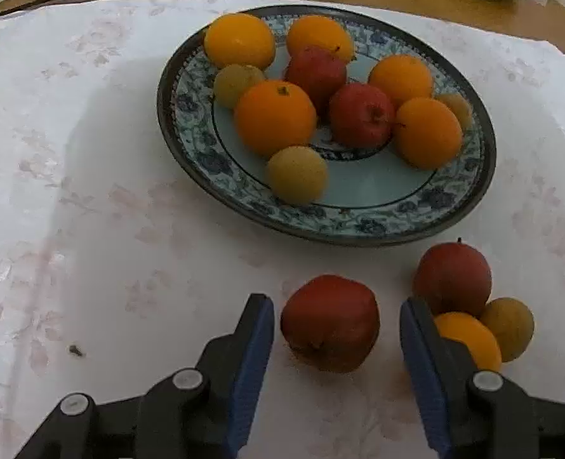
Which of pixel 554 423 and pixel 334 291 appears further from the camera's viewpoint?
pixel 334 291

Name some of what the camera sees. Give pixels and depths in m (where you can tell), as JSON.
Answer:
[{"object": "small orange", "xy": [467, 338]}, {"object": "plate", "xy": [433, 202], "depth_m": 0.165}, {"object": "red apple", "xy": [330, 322], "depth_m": 0.116}]

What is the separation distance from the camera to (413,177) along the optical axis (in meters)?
0.18

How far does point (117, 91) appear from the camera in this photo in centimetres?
19.3

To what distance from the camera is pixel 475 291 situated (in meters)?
0.13

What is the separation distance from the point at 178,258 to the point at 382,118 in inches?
4.14

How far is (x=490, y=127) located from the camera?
18.4cm

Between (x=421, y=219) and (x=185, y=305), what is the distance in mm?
101

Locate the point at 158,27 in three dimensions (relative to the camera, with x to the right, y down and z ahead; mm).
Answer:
(-88, -134, 230)

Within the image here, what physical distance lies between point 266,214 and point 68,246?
0.09 meters

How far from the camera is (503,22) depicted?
32.2cm

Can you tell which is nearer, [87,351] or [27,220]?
[87,351]

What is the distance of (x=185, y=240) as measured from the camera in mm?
153

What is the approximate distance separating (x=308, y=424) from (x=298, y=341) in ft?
0.11

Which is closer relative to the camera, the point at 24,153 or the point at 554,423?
the point at 554,423

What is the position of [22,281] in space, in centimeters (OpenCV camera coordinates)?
(-10.8, 2.3, 13.4)

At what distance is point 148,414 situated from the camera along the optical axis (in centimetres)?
7.0

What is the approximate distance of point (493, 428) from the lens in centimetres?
5.9
